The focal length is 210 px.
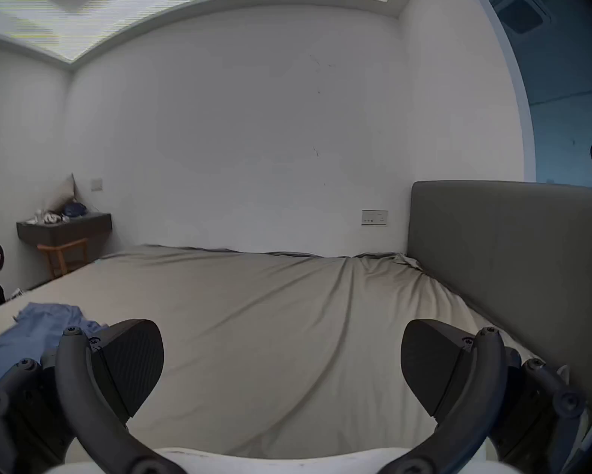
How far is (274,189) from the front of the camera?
1.280 meters

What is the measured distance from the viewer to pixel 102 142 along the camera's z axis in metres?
1.164

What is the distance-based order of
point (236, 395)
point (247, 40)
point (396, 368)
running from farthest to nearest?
1. point (247, 40)
2. point (396, 368)
3. point (236, 395)

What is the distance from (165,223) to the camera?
1332 millimetres

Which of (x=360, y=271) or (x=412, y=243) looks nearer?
(x=360, y=271)

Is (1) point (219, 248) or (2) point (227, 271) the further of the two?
(1) point (219, 248)

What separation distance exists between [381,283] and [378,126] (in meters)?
0.945

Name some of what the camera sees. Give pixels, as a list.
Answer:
- grey upholstered headboard [512,246]

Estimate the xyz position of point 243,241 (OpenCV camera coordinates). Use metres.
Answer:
(-0.343, 0.033, 1.360)

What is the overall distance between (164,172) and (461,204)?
1.739m

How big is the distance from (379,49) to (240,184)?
1.368 meters

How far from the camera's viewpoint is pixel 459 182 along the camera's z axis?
0.773 meters

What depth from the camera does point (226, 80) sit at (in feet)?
3.617

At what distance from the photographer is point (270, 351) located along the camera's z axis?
0.528 m

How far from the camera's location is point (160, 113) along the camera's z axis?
1142 millimetres

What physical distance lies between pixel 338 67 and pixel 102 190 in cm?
203.9

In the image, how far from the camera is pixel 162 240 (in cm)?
136.0

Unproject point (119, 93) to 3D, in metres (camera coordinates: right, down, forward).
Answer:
(-1.442, -1.160, 1.069)
